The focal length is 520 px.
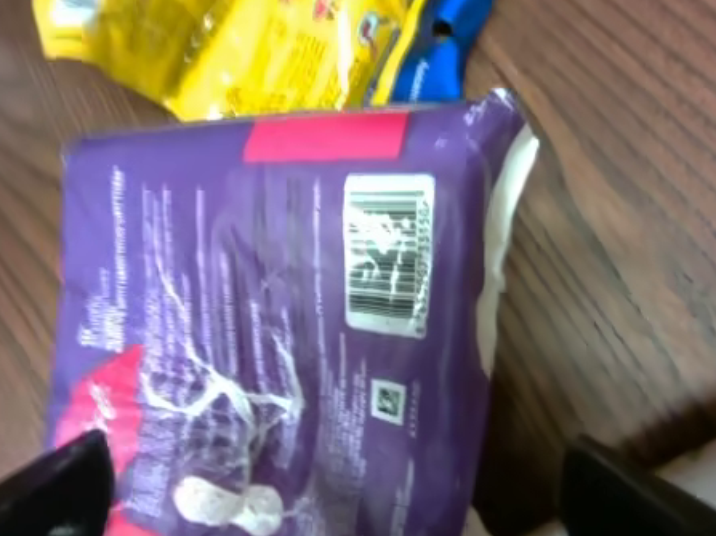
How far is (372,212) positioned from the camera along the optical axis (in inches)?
4.15

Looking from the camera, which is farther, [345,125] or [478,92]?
[478,92]

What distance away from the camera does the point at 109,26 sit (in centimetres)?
15.8

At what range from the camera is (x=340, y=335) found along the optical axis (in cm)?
11.1

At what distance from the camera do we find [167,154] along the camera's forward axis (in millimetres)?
129

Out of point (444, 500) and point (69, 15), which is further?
point (69, 15)

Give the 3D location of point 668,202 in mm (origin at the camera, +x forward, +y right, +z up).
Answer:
(153, 89, 19)

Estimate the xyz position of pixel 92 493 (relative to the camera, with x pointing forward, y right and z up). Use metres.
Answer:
(0.085, -0.045, -0.038)

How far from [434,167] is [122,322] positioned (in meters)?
0.091

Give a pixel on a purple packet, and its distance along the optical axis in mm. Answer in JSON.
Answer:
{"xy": [276, 354], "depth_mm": 118}

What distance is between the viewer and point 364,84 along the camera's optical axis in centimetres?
16.2

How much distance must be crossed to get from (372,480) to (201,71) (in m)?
0.147

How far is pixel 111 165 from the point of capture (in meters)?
0.136

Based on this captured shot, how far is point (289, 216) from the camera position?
4.42 inches

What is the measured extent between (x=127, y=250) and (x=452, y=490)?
98 mm

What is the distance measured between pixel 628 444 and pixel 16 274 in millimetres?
241

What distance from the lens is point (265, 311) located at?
118 millimetres
